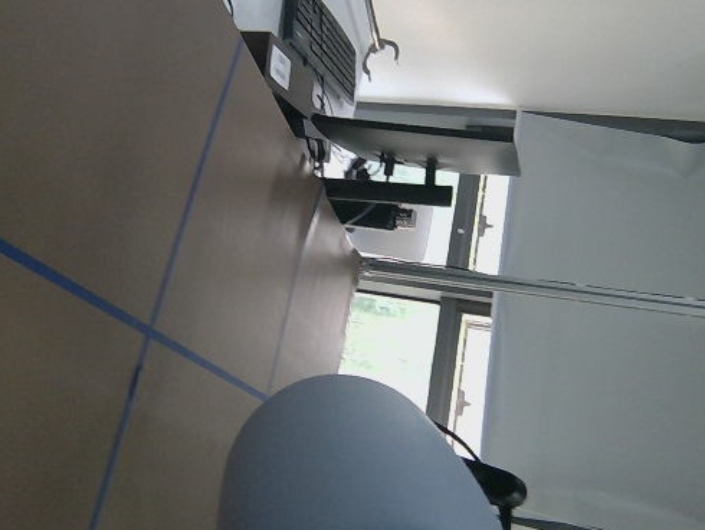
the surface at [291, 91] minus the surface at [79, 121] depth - 52.4 cm
